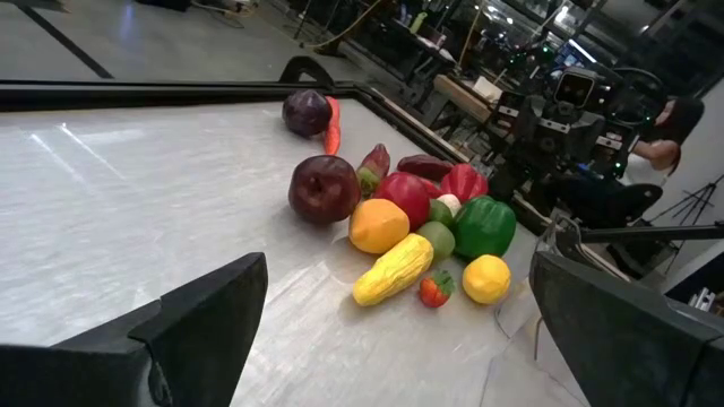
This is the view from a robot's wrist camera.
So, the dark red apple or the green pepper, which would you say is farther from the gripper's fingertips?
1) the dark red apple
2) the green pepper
2
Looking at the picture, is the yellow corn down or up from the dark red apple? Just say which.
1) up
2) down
2
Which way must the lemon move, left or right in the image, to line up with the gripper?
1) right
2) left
2
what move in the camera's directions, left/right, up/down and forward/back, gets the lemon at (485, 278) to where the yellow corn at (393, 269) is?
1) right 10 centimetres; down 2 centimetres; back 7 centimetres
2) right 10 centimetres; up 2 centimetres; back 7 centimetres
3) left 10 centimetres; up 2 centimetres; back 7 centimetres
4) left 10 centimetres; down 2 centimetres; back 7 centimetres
3
